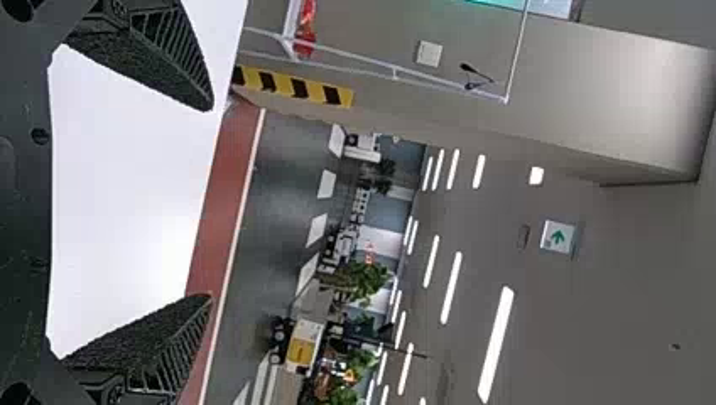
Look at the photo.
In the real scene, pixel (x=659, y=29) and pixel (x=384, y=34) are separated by 7ft, point to point.
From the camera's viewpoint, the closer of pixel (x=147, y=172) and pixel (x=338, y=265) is pixel (x=147, y=172).
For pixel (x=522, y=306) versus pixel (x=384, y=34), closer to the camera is pixel (x=384, y=34).
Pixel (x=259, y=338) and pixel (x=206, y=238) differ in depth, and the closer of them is pixel (x=206, y=238).
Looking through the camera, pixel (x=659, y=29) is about 8ft away.
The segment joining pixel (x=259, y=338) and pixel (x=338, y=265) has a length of 16ft.
